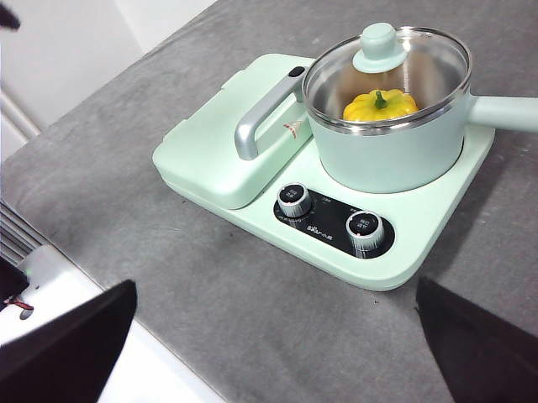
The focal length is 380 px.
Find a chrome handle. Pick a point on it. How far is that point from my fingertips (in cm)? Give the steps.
Where the fingertips would meet: pixel (278, 291), depth ≈ 12.3 cm
Chrome handle: pixel (290, 84), depth ≈ 43.5 cm
Forward = object depth - fingertip depth = 43.5 - 12.3 = 31.2 cm
Right of the fingertips ≈ 1.6 cm
Down from the fingertips ≈ -16.3 cm
Distance = √(forward² + right² + down²) = √(31.2² + 1.6² + (-16.3)²) = 35.2 cm
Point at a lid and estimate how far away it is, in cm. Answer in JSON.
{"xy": [430, 70], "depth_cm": 38.2}
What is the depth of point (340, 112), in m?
0.418
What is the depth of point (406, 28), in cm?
39.2
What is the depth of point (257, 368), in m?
0.363
